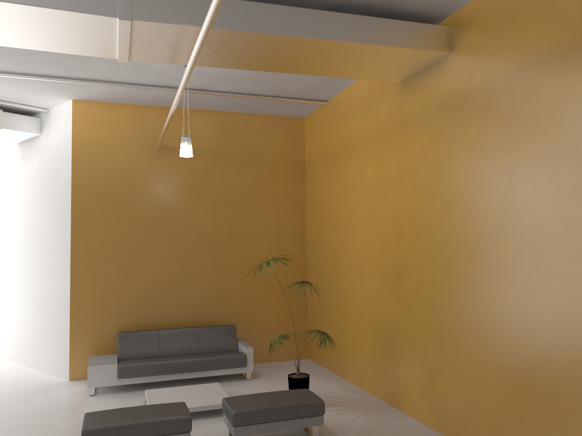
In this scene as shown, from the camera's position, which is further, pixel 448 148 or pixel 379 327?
pixel 379 327

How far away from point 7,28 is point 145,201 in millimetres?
4243

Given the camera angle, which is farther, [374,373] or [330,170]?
[330,170]

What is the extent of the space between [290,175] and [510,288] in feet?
17.7

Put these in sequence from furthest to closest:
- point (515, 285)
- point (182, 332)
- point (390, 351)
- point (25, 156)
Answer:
point (25, 156) → point (182, 332) → point (390, 351) → point (515, 285)

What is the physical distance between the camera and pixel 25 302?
9106 mm

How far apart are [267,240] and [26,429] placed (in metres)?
4.69

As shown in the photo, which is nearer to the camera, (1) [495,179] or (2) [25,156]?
(1) [495,179]

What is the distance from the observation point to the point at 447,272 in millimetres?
5396

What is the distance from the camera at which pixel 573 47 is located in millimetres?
3929

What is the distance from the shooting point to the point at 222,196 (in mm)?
8910

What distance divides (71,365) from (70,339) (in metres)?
0.40

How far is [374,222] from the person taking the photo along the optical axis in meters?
6.92

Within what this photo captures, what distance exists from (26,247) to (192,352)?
3.75 metres

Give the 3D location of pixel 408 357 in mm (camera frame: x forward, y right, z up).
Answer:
(6098, 1427, -1695)

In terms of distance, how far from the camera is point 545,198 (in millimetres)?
4170

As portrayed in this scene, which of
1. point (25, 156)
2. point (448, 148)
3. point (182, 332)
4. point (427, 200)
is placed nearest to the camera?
point (448, 148)

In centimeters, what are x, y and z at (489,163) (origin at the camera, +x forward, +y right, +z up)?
(480, 189, 52)

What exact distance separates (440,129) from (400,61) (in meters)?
0.87

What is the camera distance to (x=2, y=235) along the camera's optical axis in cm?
992

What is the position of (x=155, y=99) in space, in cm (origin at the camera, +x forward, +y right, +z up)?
(822, -221, 194)

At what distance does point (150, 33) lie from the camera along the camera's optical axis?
4.60m

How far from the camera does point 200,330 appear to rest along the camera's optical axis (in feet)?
27.1
